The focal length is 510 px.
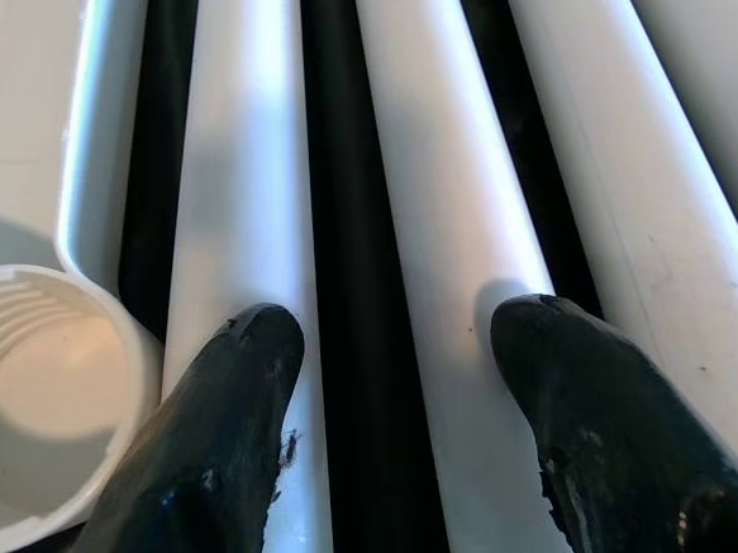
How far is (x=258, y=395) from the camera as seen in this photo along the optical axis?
71 millimetres

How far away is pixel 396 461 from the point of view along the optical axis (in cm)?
11.0

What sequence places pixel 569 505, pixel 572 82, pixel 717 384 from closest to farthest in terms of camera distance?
pixel 569 505
pixel 717 384
pixel 572 82

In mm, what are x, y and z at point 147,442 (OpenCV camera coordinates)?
(-28, 21, 63)

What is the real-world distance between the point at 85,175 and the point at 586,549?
0.123m

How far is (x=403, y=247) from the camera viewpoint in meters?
0.120

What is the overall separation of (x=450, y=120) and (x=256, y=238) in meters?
0.055

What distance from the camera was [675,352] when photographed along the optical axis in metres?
0.103

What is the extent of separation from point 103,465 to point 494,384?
0.244 feet

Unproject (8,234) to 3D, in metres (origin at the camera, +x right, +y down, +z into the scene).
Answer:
(-0.082, -0.010, 0.114)

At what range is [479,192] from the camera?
115mm

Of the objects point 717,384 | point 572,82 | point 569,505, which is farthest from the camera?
point 572,82

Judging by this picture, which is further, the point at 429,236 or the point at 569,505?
the point at 429,236

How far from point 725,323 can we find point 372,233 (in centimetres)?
7.7

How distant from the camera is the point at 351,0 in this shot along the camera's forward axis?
0.510 feet

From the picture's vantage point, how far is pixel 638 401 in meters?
0.063

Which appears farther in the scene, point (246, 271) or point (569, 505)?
point (246, 271)

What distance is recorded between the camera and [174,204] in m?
0.134

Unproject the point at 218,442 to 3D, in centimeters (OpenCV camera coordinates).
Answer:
(-1.8, 2.0, 6.1)

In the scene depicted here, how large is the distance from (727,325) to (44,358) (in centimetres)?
14.8

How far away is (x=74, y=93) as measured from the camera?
0.408ft

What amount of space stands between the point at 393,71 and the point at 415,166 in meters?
0.030

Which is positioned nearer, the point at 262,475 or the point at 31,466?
the point at 262,475
